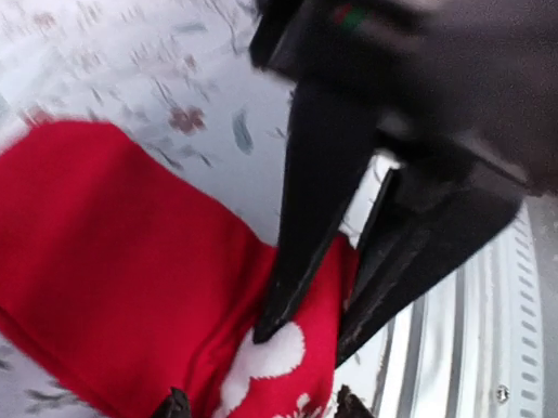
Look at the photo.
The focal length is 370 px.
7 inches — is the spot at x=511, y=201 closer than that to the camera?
yes
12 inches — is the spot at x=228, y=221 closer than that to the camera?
yes
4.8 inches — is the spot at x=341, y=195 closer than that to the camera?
yes
